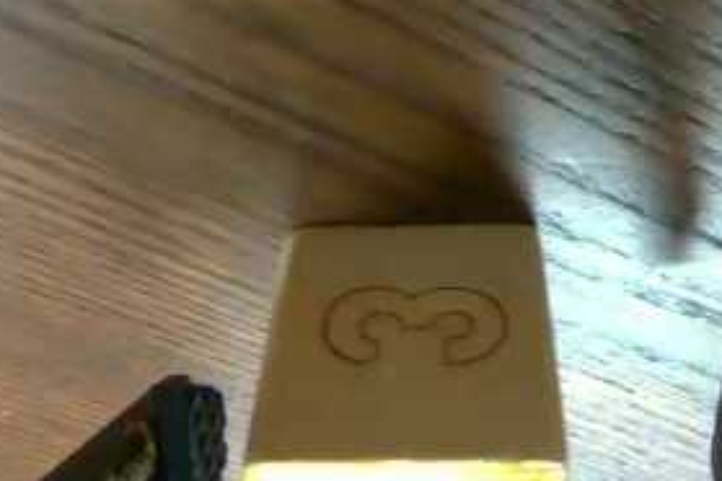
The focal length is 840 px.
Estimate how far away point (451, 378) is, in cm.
7.9
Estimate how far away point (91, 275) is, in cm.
10.3
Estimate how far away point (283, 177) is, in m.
0.09
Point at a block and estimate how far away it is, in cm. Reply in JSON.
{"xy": [404, 440], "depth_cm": 7.4}
